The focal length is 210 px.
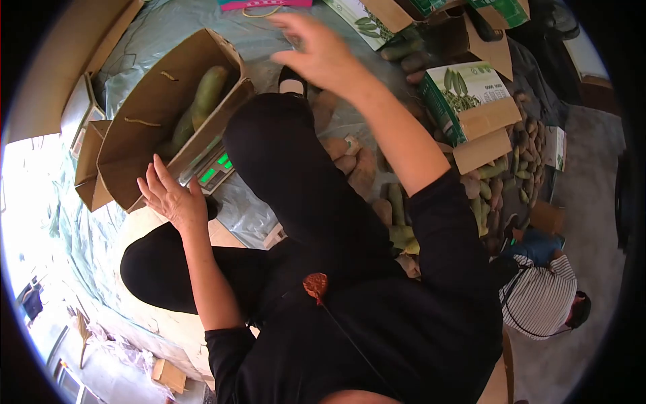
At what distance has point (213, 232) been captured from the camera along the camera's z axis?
693 mm

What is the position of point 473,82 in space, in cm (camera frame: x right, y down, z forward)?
(52.9, -40.1, 45.9)

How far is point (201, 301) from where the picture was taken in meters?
0.280

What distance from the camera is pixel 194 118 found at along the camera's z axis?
1.169 ft

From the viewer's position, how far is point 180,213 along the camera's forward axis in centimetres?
27.8

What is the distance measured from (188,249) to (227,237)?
1.392 ft

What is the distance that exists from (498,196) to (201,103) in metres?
1.186

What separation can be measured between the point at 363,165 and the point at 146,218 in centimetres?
84.0

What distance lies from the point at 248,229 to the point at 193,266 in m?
0.417

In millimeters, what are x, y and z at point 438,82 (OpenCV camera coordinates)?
(383, -372, 489)

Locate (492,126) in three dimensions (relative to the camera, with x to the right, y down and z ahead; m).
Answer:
(0.565, -0.239, 0.449)

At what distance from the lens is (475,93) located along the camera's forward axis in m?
0.459

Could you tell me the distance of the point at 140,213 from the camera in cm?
61.4

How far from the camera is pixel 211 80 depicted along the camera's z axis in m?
0.294

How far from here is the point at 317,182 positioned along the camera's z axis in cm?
29.8

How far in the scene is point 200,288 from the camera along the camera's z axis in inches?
11.06
